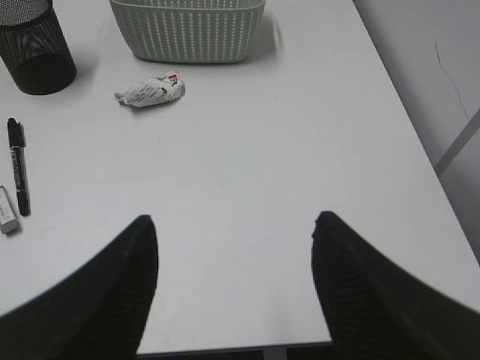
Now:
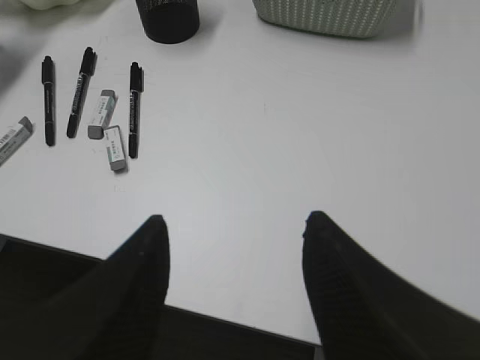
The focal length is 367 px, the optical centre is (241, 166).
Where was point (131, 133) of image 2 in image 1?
[19, 190]
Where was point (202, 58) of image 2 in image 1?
[85, 102]
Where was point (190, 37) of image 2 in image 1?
[68, 85]
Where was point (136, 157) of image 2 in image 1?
[28, 214]
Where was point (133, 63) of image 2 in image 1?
[10, 119]
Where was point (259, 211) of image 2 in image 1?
[171, 237]
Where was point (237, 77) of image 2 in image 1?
[125, 115]
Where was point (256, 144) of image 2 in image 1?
[156, 173]
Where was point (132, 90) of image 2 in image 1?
[13, 146]
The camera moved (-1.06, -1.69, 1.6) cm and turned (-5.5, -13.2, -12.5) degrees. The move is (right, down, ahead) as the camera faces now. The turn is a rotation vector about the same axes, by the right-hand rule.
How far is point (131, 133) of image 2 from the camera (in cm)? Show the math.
Match in image 1: (19, 190)
Lens distortion: small
With the camera's turn undone = (19, 190) rotated by (5.5, 13.2, 12.5) degrees = (125, 119)
Parallax in y = 119 - 133 = -14 px
Pixels from centre = 119 - 166 = -47 px
Depth = (focal length * move down - pixels from centre * move ahead) / parallax = (367 * (-1.69) - (-47) * 1.6) / (-14) = (-620.23 - (-75.2)) / (-14) = -545.03 / (-14) = 38.9 cm
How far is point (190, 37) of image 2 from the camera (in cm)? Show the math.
Match in image 1: (68, 85)
Lens distortion: small
With the camera's turn undone = (68, 85) rotated by (5.5, 13.2, 12.5) degrees = (183, 29)
Parallax in y = 29 - 37 = -8 px, too small to triangulate
Depth by eye ~ 48.5 cm
